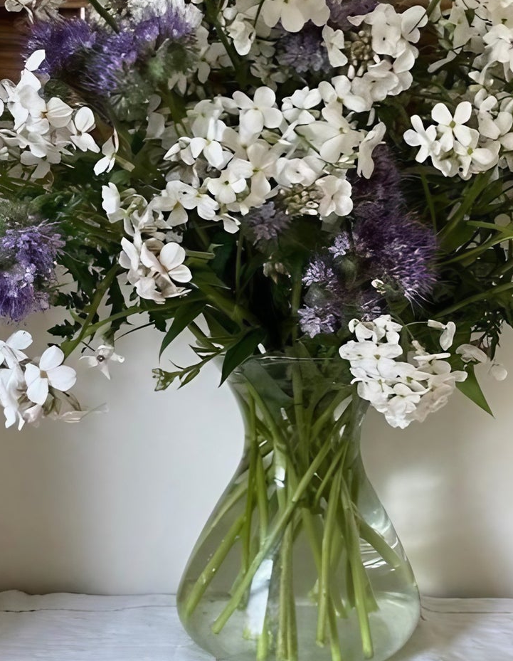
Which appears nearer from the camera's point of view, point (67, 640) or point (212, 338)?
point (212, 338)

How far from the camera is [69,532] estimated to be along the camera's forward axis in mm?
1057

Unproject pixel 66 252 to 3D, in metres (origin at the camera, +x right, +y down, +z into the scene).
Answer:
(-0.13, -0.05, 0.68)

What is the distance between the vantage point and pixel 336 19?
65 cm

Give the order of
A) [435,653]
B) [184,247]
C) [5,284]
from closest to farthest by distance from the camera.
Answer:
1. [5,284]
2. [184,247]
3. [435,653]

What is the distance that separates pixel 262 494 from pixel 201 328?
280 millimetres

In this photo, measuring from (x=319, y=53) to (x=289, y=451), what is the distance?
324 mm

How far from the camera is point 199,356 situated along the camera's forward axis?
97cm

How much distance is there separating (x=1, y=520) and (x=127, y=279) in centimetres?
52

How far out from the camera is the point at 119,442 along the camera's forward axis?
1.04 metres

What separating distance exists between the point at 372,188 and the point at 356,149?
5 cm

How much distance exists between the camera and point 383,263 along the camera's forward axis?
24.9 inches

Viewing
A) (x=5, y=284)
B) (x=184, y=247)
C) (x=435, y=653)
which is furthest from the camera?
(x=435, y=653)

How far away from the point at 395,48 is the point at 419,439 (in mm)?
515

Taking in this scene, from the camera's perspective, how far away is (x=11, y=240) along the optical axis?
607mm

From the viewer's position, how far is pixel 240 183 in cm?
58

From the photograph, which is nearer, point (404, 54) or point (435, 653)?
point (404, 54)

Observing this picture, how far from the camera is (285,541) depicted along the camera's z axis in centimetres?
81

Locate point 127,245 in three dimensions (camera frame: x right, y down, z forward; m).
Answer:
(-0.08, -0.05, 0.59)

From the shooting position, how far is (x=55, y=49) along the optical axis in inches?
25.3

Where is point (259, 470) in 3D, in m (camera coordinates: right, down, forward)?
(0.00, 0.12, 0.83)

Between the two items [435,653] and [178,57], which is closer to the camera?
[178,57]

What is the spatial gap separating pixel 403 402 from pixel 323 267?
0.33 feet
